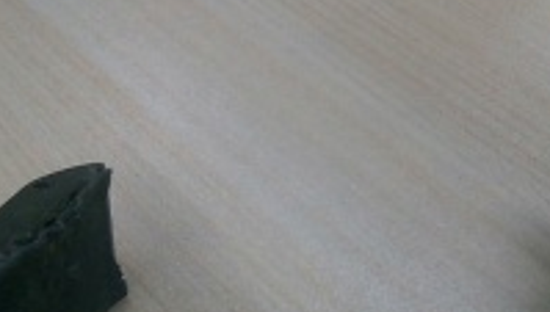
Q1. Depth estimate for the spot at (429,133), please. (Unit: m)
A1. 0.12 meters

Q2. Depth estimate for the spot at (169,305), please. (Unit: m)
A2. 0.10 meters

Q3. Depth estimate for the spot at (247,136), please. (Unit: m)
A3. 0.12 meters

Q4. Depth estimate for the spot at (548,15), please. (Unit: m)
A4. 0.13 meters

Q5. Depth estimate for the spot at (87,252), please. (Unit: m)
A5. 0.08 meters

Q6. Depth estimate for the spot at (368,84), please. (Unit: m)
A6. 0.12 meters

